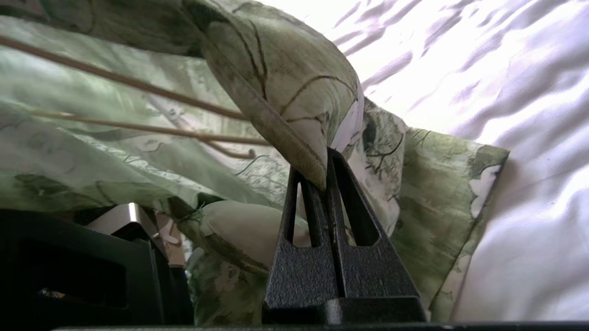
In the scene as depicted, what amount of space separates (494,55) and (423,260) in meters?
0.203

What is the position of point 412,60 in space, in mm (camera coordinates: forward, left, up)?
(331, -131, 120)

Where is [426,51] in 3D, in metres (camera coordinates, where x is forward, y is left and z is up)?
(0.325, -0.144, 0.128)

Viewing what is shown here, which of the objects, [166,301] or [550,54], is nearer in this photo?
[550,54]

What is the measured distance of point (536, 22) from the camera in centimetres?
26.6

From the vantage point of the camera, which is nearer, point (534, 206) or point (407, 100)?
point (534, 206)

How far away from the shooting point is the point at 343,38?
0.401 m

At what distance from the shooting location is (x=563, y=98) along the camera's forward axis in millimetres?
232

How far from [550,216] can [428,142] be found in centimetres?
10.6

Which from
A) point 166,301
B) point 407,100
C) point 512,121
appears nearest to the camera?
point 512,121

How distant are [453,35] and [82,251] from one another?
0.511 meters

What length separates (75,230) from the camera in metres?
0.384

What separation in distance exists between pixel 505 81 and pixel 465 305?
195 millimetres

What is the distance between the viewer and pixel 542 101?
0.785ft

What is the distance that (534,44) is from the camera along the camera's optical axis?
0.260 m

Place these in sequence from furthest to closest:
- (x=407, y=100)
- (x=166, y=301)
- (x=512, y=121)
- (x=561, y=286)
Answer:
(x=166, y=301)
(x=407, y=100)
(x=512, y=121)
(x=561, y=286)

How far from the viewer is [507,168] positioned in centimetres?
23.7

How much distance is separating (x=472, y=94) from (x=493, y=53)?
4.7 cm

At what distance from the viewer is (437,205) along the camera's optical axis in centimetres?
25.5

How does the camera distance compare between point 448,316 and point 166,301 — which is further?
point 166,301

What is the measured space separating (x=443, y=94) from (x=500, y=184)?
10.4 cm

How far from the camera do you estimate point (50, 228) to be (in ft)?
1.152

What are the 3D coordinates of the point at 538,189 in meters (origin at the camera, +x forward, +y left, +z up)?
(0.222, -0.184, -0.017)
